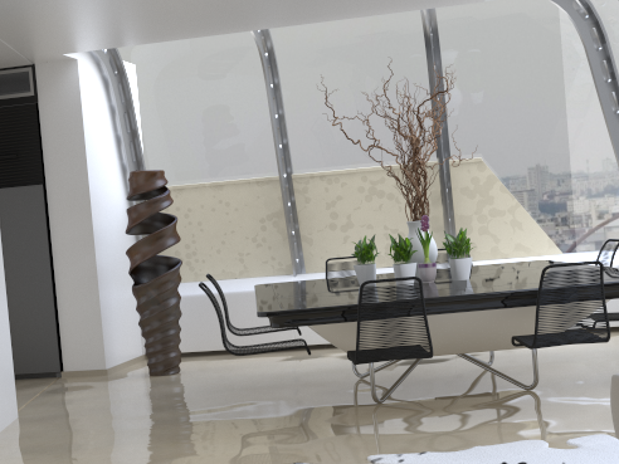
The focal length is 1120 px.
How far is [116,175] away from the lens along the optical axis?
428 inches

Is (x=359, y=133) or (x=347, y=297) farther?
(x=359, y=133)

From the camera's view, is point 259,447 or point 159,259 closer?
point 259,447

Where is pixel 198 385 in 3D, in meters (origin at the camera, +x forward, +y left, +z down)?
(9.04, 0.91, 1.25)

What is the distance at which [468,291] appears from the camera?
6.73 meters

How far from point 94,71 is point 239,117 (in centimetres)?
146

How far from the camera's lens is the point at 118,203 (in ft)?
35.7

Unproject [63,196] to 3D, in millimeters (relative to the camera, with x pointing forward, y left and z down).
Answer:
(10225, 2262, -323)

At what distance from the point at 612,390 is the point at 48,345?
8250 millimetres

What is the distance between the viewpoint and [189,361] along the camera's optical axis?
10.7 meters

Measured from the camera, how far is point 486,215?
35.5ft

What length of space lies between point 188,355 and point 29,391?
214cm

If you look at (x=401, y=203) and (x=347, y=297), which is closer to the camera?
(x=347, y=297)

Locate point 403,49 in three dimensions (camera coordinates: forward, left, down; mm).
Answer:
(10522, -874, -1702)

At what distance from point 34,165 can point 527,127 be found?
461 cm

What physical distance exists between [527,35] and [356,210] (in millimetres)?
2308

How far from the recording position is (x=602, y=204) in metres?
10.7

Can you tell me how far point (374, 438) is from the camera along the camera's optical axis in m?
6.32

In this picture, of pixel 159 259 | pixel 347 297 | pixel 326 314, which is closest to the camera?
pixel 326 314

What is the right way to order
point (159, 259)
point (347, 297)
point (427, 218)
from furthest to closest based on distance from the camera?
point (159, 259) → point (427, 218) → point (347, 297)

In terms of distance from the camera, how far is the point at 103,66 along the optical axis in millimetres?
10605

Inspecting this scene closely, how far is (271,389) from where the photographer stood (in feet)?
27.9

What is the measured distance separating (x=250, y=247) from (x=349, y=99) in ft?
5.92
